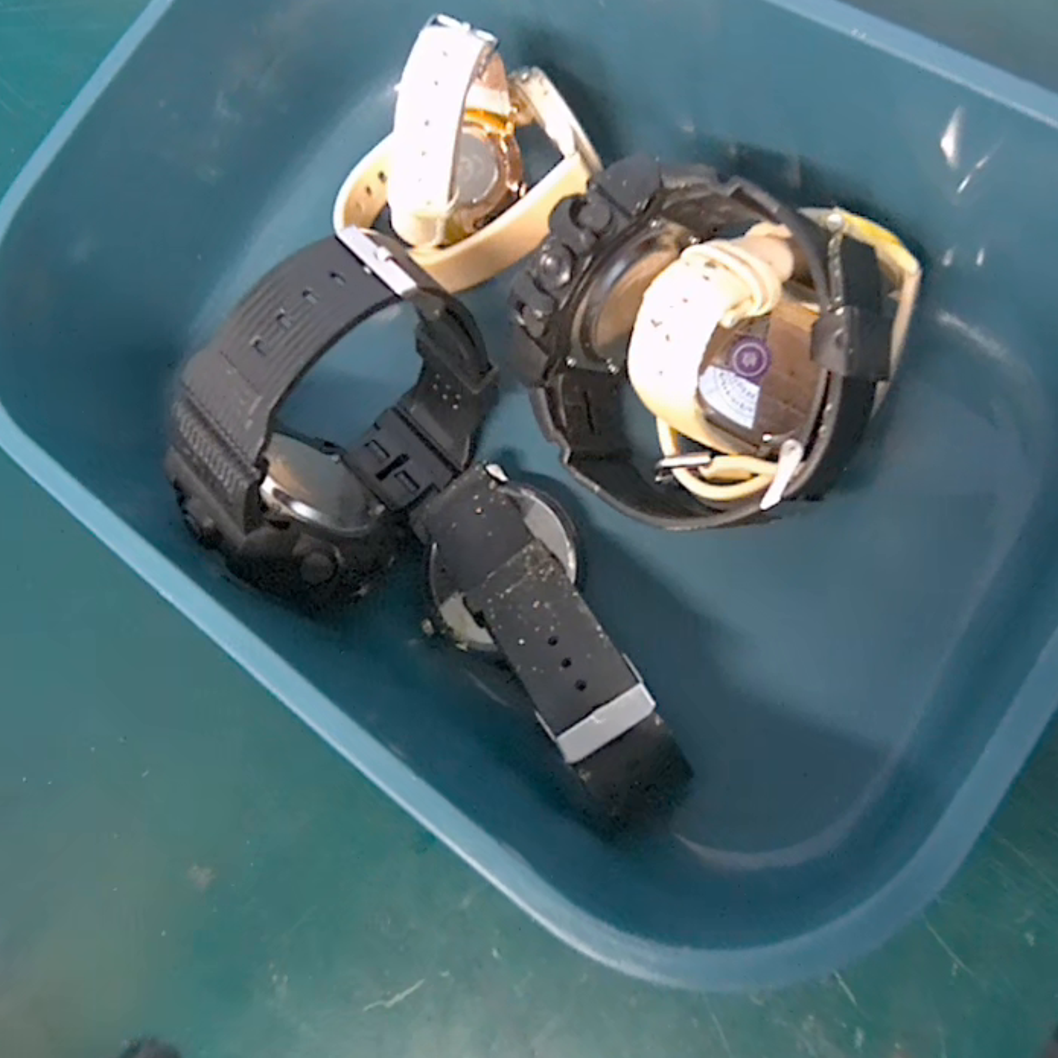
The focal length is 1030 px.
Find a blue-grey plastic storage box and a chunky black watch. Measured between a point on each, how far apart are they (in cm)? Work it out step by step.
Blue-grey plastic storage box: at (862, 643), depth ≈ 23.4 cm
Chunky black watch: at (649, 206), depth ≈ 21.9 cm
Gap in the image plane ≈ 10.1 cm
Depth gap = 23.4 - 21.9 = 1.5 cm
Distance = √(gap in the image plane² + depth gap²) = √(10.1² + 1.5²) = 10.2 cm
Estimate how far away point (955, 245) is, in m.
0.232
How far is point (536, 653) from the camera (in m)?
0.225
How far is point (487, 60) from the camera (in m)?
0.236
